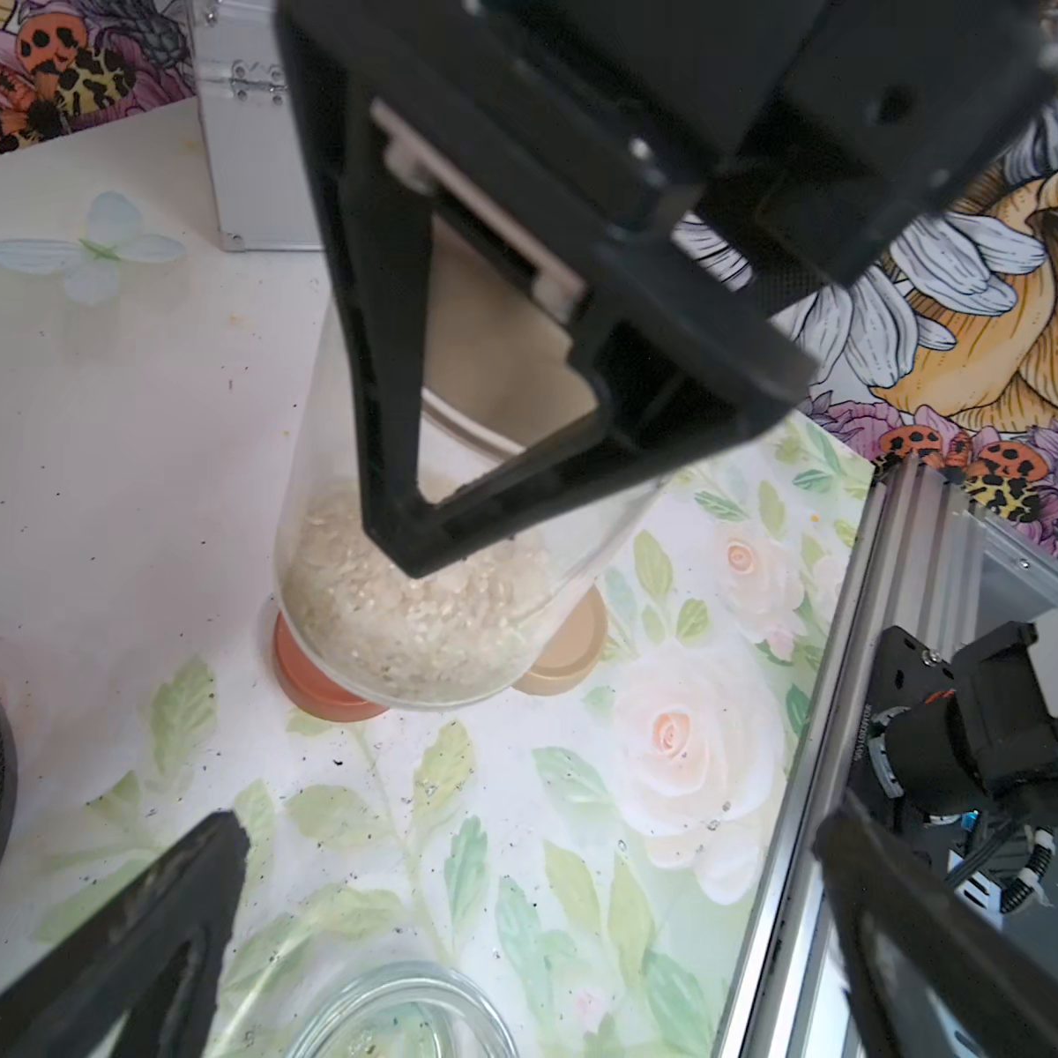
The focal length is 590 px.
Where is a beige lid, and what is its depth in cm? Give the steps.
Position in the image: (568, 659)
Opposite edges: (538, 695), (606, 610)
Apparent size = sqrt((606 - 538)^2 + (695 - 610)^2) = 109 px
Real size ≈ 6.6 cm
Depth = focal length * real size / apparent size = 590 * 6.6 / 109 = 35.7 cm
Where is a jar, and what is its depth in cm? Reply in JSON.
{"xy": [432, 641], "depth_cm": 16.4}
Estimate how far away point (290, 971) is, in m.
0.263
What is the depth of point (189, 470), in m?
0.362
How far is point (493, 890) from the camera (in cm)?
30.2
